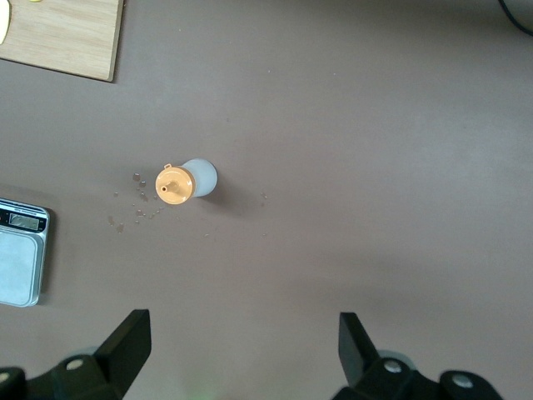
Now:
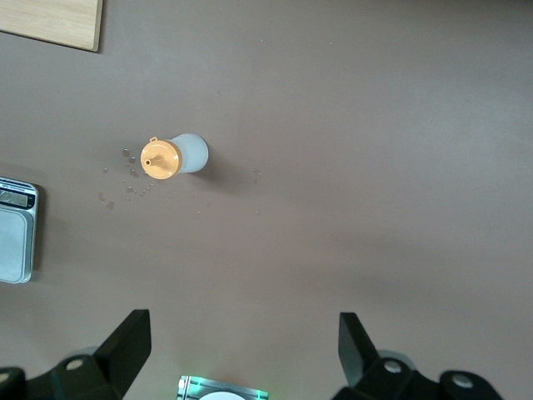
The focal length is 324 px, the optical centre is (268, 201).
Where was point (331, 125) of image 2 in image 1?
[336, 150]
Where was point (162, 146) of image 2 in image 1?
[176, 172]
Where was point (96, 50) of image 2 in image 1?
[111, 80]
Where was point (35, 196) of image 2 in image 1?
[46, 219]
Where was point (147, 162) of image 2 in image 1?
[164, 189]
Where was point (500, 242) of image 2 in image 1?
[502, 263]
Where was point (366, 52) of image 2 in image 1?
[367, 82]
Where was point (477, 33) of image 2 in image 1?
[471, 65]
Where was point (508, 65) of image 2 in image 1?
[501, 94]
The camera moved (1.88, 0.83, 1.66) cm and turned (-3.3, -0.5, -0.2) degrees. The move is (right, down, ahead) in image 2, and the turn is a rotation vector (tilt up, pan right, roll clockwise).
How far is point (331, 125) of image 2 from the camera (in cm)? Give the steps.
In image 1: (336, 150)
Lens distortion: small
Without the rotation = (336, 150) rotated by (3.3, 0.5, 0.2) degrees = (340, 131)
Shift in x = 340 - 331 = 9 px, too small to triangulate
Depth by eye ≈ 57.9 cm
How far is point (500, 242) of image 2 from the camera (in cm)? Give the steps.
In image 1: (502, 263)
Lens distortion: small
Without the rotation = (502, 263) rotated by (3.3, 0.5, 0.2) degrees = (504, 245)
Shift in x = 504 - 500 = 4 px, too small to triangulate
Depth by eye ≈ 61.7 cm
